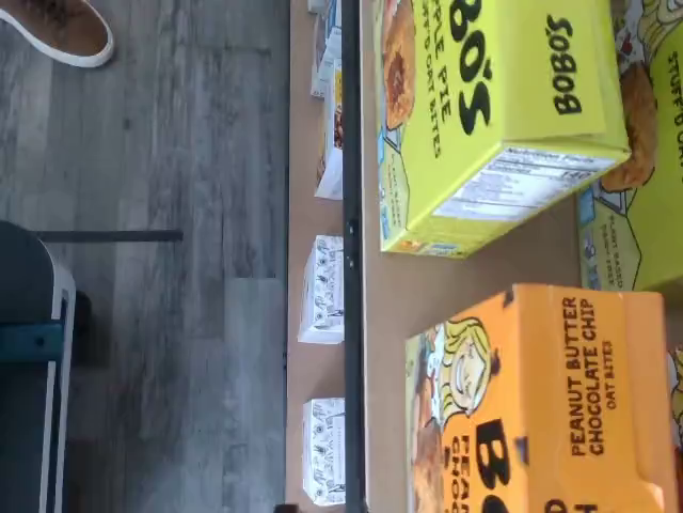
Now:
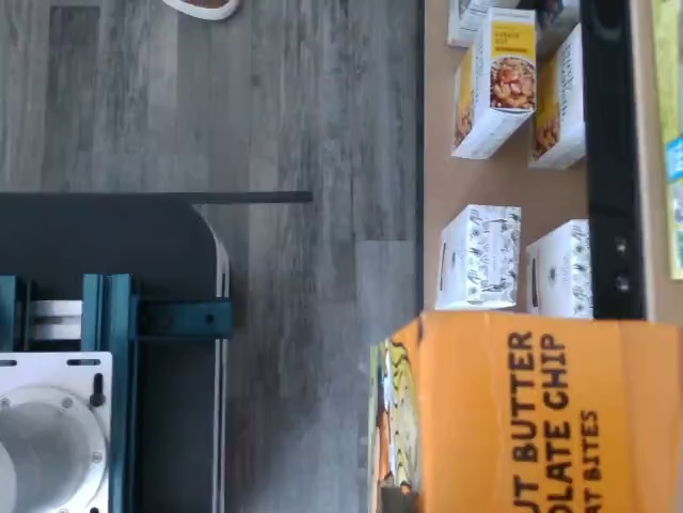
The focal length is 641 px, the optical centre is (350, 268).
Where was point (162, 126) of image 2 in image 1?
[30, 167]
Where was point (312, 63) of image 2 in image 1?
[184, 110]
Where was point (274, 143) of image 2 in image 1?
[145, 184]
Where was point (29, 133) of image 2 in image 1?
out of view
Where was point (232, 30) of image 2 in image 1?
[106, 78]
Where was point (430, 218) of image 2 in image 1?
[293, 253]
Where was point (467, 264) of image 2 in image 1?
[315, 291]
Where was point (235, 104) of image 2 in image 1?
[106, 146]
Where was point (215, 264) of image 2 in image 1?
[51, 287]
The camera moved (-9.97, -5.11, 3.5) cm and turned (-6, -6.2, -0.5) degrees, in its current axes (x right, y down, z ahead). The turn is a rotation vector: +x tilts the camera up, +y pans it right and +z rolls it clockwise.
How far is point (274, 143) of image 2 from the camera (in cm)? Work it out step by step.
In image 1: (145, 184)
Lens distortion: small
With the camera's turn undone = (145, 184) rotated by (6, 6.2, 0.5) degrees = (217, 116)
Shift in x = 217 - 274 = -57 px
Pixels from centre = 217 - 350 = -133 px
Depth = (focal length * move right - pixels from centre * move ahead) / shift = (641 * (-9.97) - (-133) * 3.5) / (-57) = (-6390.77 - (-465.5)) / (-57) = -5925.27 / (-57) = 104.0 cm
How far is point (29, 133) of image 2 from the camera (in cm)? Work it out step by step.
In image 1: out of view, so can't triangulate
Depth by eye ~ 104.3 cm
